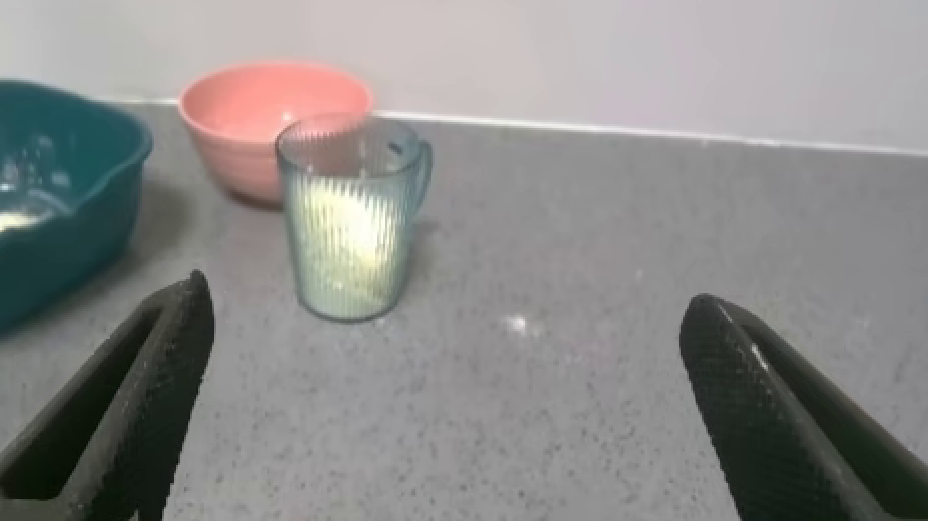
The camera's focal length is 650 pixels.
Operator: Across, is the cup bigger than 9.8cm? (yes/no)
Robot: No.
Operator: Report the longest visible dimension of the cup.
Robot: 13.1cm.
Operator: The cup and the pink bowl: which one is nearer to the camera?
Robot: The cup.
